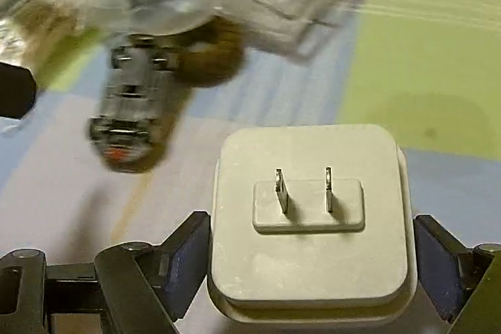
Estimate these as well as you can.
<question>For my lab report, what is the width of the white plug adapter?
A. 5.1 cm B. 2.4 cm C. 0.5 cm D. 1.2 cm</question>
<answer>A</answer>
<question>I want to know how far the white plug adapter is from the camera.
A. 26.4 cm B. 12.4 cm</question>
<answer>B</answer>
